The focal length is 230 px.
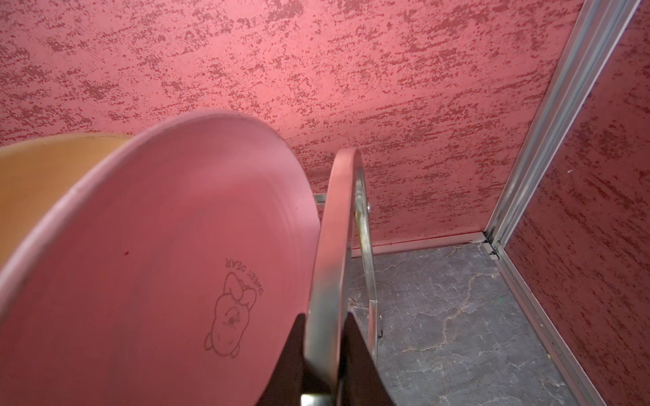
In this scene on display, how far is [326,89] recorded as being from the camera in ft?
1.058

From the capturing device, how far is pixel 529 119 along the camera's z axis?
1.209 feet

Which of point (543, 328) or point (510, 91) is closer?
point (510, 91)

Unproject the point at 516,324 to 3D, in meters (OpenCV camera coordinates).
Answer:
(0.341, 0.208, 0.399)

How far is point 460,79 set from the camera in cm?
32.3

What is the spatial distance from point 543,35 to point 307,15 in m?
0.302

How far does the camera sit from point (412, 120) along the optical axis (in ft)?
1.176

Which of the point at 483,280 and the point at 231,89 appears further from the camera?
the point at 483,280

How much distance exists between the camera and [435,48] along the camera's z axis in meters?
0.295

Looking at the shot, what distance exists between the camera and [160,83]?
12.16 inches

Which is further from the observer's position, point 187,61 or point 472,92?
point 472,92

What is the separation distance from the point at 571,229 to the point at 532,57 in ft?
0.848

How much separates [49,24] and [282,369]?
0.434 m

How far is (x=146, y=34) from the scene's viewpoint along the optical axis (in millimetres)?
273

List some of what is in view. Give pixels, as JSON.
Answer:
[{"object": "pink plate", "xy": [158, 264]}]

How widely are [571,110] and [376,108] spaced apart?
0.277 meters

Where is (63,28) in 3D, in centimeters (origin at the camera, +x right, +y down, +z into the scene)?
(-30.1, -18.5, 26.7)

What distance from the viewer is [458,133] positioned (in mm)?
378
